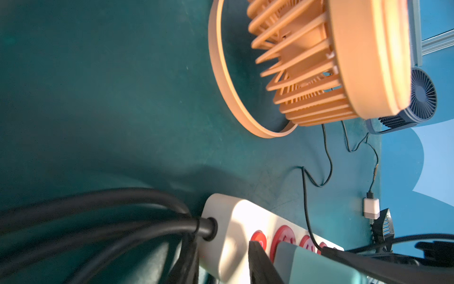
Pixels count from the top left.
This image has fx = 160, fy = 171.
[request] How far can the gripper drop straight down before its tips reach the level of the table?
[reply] Approx. 2.7 cm
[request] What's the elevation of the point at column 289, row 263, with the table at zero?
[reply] Approx. 4.4 cm
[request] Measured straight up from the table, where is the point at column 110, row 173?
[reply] Approx. 0.0 cm
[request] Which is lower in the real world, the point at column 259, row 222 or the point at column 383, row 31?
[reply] The point at column 259, row 222
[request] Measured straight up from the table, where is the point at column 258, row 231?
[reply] Approx. 3.5 cm
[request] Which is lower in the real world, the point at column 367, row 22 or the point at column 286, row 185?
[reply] The point at column 286, row 185
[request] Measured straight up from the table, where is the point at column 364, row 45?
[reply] Approx. 8.5 cm
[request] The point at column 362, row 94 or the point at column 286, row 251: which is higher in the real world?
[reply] The point at column 362, row 94
